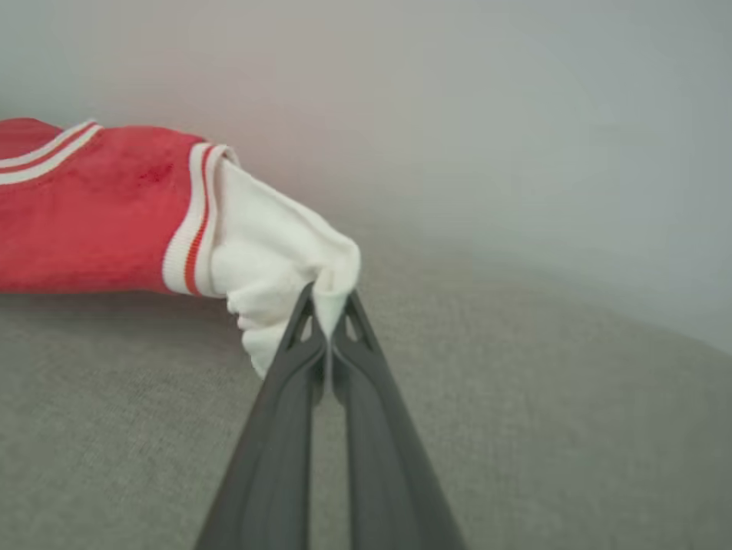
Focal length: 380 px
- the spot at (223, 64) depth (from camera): 356 mm
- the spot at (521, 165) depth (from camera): 378 mm
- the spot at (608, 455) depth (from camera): 218 mm
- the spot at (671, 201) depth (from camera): 378 mm
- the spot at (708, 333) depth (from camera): 478 mm
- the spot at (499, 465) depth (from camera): 196 mm
